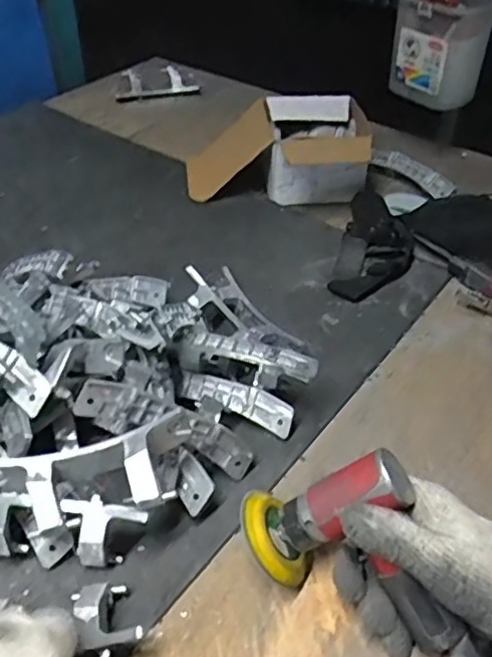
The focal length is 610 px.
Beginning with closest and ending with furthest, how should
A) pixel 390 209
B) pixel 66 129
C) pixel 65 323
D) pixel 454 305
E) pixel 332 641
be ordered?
pixel 332 641 < pixel 65 323 < pixel 454 305 < pixel 390 209 < pixel 66 129

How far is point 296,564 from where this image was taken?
442 mm

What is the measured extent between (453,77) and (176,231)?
0.47 m

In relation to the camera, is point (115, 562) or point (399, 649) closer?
point (399, 649)

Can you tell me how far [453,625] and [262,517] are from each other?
0.475 ft

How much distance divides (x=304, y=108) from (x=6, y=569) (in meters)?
0.72

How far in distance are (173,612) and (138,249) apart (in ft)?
1.58

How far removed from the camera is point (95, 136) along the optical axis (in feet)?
3.37

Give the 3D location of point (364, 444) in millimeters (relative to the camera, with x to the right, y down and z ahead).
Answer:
(109, 107, 557)

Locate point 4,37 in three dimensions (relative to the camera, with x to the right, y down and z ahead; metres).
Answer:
(-0.415, -0.500, 1.085)

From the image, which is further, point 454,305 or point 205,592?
point 454,305

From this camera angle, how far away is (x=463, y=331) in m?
0.67

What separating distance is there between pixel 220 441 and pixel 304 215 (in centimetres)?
42.9

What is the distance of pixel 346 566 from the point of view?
42.5cm

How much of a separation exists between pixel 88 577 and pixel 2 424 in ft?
0.45

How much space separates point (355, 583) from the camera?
0.42 meters

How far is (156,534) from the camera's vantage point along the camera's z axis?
48.6 centimetres

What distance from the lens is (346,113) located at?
35.98 inches

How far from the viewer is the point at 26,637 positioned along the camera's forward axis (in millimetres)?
329

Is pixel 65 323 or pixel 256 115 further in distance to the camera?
pixel 256 115

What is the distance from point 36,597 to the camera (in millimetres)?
452

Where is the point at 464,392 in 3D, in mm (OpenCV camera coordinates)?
(217, 63, 603)

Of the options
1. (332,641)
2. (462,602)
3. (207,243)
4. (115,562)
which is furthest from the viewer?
(207,243)
